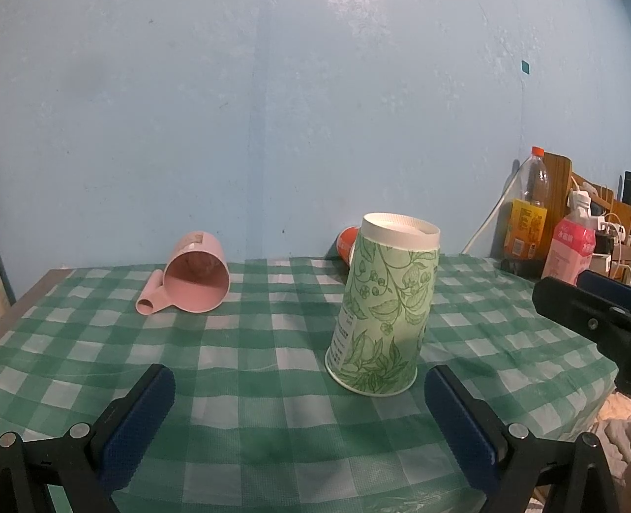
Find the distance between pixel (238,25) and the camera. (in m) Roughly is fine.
0.34 meters.
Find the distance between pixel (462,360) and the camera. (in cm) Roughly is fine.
27 centimeters.
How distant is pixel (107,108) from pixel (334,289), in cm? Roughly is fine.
43 centimeters.
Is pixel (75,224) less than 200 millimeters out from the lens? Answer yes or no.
No.
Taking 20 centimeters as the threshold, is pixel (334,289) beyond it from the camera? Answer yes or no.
Yes.
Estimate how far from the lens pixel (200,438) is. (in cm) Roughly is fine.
17 centimeters.
